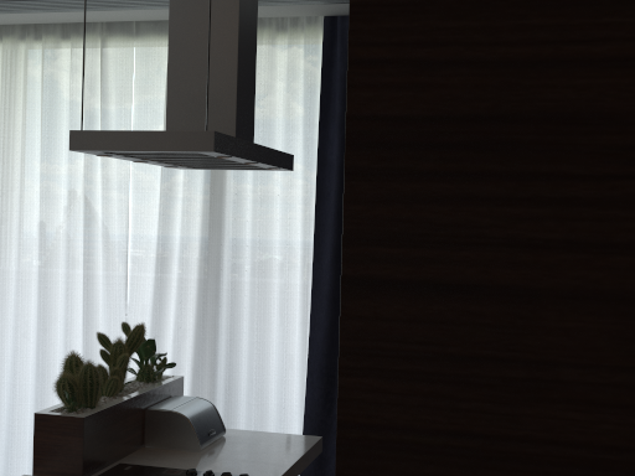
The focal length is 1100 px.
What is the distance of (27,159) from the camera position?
5388 millimetres

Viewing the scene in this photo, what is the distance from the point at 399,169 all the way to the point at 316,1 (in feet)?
12.4

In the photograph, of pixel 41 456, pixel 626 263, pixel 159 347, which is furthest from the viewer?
pixel 159 347

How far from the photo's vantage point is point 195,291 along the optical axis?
17.3ft

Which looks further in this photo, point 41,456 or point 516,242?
point 41,456

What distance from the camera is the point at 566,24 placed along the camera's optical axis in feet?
3.19

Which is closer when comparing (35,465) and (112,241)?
(35,465)

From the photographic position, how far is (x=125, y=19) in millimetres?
5137

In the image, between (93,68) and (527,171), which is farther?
(93,68)

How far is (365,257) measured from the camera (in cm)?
101

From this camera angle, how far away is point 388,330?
1.01 meters

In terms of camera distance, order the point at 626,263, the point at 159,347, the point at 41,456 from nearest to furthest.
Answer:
the point at 626,263 → the point at 41,456 → the point at 159,347

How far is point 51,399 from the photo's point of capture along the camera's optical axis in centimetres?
538

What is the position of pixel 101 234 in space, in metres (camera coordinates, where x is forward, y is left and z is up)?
(5.34, 1.07, 0.02)

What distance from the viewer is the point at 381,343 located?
1007 mm

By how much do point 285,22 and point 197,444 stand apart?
2.14 metres

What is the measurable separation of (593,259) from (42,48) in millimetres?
4741

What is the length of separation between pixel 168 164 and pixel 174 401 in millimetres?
969

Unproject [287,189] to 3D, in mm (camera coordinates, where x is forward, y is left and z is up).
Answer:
(5114, 144, 228)

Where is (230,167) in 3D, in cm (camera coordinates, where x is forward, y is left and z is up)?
(405, 32, 26)

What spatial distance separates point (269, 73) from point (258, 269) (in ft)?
3.01

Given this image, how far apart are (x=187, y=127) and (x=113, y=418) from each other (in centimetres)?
103

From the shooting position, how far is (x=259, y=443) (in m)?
4.20
